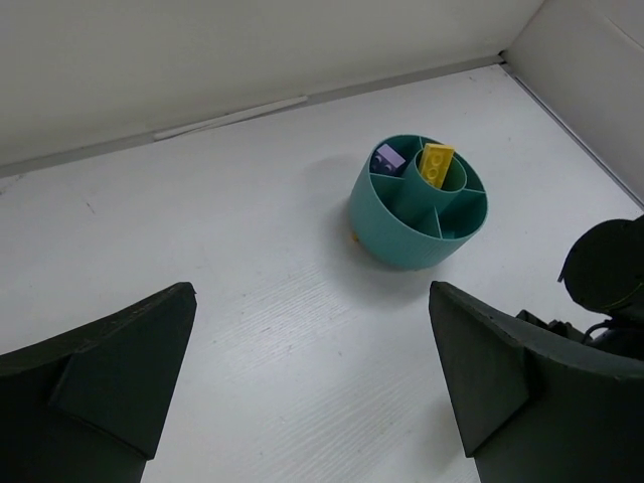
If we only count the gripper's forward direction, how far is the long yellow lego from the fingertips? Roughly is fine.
The fingertips would draw level with the long yellow lego after a forward move of 262 mm.

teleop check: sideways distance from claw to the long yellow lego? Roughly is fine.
The TCP must translate sideways to align with the long yellow lego, by 128 mm to the right.

